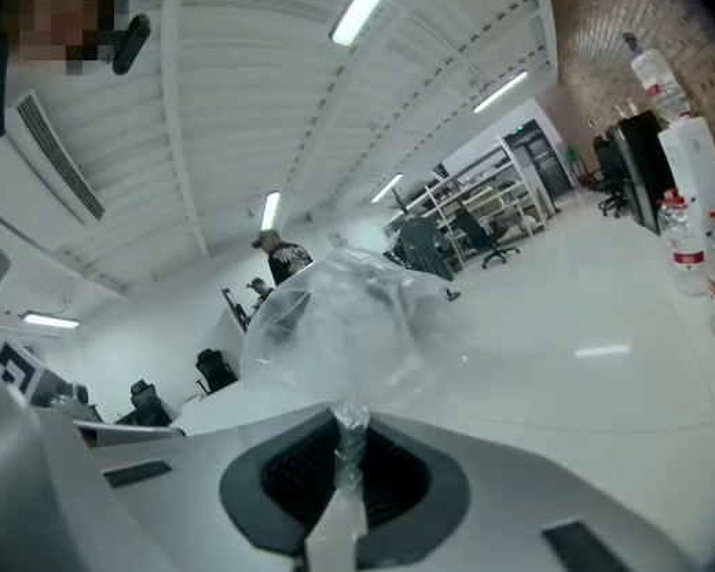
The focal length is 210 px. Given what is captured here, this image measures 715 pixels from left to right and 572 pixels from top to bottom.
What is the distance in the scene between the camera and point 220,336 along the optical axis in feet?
10.956

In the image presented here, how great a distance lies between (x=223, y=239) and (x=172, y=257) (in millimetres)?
1024

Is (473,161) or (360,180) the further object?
(360,180)

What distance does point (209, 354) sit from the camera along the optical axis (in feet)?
10.061

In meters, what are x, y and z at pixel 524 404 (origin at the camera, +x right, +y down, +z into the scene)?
(0.777, 0.533, 0.714)

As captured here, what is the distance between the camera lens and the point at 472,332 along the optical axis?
63.28 inches

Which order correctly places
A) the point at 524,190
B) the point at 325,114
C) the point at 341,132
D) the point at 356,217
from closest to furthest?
the point at 325,114
the point at 341,132
the point at 524,190
the point at 356,217

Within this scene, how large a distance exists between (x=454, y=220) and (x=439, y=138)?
2.087 metres

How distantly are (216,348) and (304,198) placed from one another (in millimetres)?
3391

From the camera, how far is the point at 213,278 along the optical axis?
3.510 metres

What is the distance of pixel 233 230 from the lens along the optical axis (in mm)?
3557

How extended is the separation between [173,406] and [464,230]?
588.6cm

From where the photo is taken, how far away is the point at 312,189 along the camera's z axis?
3.855m

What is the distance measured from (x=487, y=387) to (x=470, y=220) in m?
2.985

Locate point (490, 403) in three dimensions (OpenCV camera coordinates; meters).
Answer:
(0.677, 0.583, 0.850)

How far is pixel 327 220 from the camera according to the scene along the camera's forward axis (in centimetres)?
490.7

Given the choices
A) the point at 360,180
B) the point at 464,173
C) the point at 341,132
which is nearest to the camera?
the point at 341,132

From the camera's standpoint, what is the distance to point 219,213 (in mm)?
2831

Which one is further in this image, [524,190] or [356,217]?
[356,217]

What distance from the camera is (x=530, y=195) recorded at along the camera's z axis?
2895mm

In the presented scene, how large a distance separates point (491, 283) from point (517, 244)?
5.755 feet

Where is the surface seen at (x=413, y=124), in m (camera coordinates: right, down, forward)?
(0.990, -2.869, 3.122)

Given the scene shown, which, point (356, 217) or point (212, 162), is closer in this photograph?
point (212, 162)
